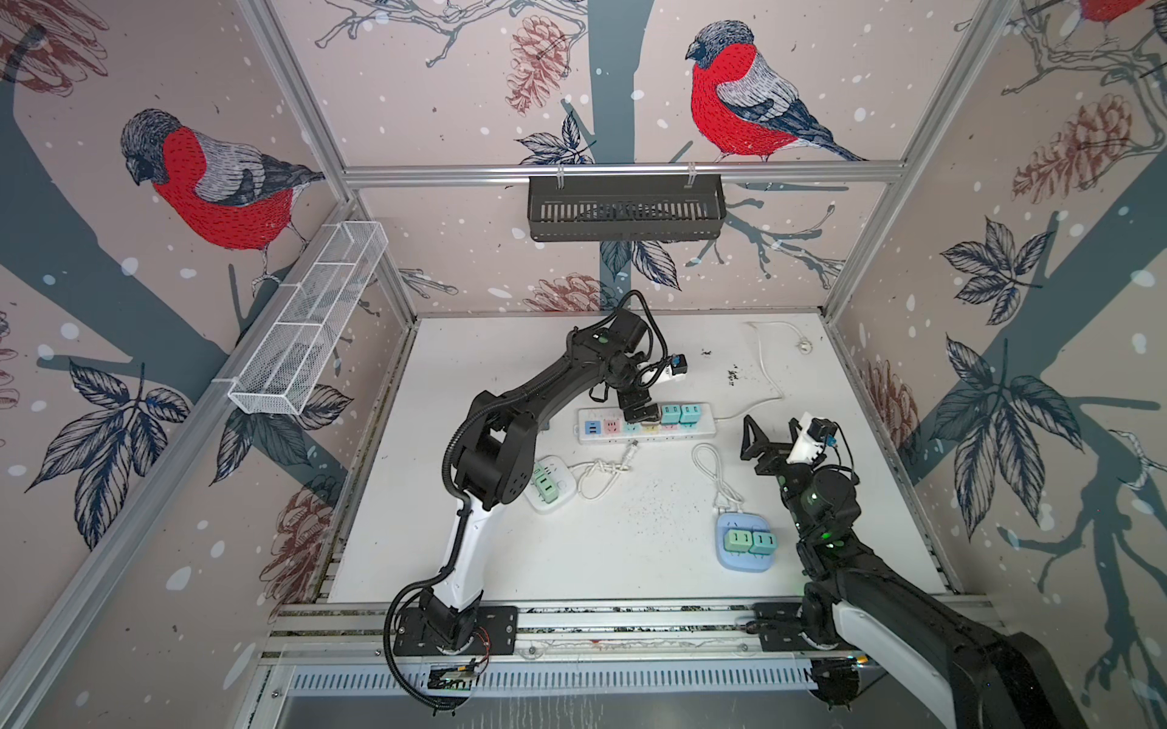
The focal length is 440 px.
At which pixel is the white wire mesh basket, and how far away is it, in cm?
(299, 330), 77.8 cm
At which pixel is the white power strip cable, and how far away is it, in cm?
(757, 382), 108.3 cm
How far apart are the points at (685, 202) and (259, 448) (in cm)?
93.1
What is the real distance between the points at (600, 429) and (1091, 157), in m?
0.858
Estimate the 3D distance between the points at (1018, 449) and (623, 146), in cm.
87.9
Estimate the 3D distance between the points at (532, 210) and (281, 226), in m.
0.465
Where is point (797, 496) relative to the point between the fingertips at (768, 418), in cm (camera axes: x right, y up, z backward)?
0.0, -10.4, 12.0
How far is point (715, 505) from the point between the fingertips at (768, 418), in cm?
20.9
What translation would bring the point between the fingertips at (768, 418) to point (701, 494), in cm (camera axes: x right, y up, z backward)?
-10.6, -16.7, -8.3
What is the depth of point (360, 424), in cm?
106.5
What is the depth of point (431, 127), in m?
0.890
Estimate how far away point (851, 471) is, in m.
0.654
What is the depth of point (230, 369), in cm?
65.7
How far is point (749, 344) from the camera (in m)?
1.163
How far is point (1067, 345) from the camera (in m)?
0.609
